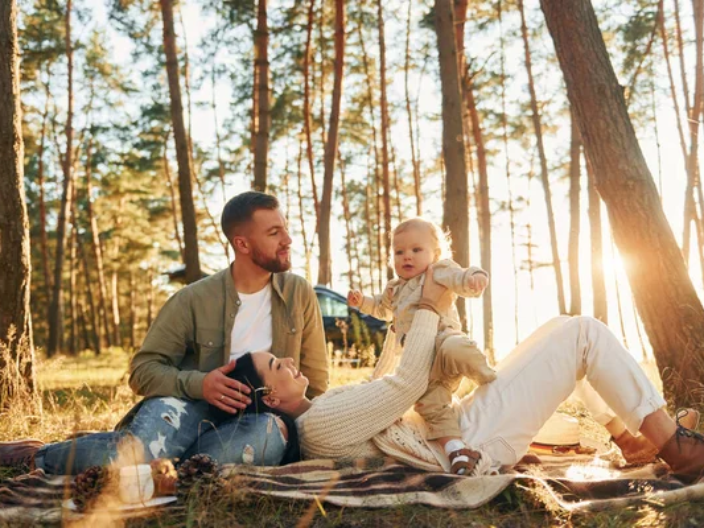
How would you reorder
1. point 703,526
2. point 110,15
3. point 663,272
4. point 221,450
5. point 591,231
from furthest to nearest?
point 591,231, point 110,15, point 663,272, point 221,450, point 703,526

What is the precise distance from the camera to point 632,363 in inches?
131

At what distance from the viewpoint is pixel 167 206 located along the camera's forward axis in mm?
27666

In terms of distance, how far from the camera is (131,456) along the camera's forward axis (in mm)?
3153

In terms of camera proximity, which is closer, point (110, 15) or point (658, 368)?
point (658, 368)

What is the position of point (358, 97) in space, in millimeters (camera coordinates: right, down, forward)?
(199, -5117, 21730)

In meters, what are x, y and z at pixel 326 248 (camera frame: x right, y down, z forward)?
(-0.51, -0.31, 14.48)

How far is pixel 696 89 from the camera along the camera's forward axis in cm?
1569

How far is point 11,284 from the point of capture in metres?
5.61

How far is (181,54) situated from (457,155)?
1495 cm

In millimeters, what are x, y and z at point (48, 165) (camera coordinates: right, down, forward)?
(-10599, -3432, 24493)

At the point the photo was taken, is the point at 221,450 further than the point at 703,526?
Yes

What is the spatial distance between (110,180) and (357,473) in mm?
23311

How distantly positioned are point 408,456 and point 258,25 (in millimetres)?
9179

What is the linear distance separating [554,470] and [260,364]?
1.59 meters

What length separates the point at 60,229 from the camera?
60.7 ft

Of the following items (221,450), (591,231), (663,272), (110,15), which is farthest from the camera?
(591,231)

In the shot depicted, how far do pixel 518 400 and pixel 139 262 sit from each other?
28.0m

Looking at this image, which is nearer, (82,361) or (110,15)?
(110,15)

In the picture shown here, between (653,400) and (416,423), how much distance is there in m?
1.11

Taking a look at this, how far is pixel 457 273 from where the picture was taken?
3.70 m

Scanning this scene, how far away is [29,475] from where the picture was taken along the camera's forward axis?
3286mm

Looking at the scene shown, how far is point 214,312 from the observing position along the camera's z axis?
12.7 feet
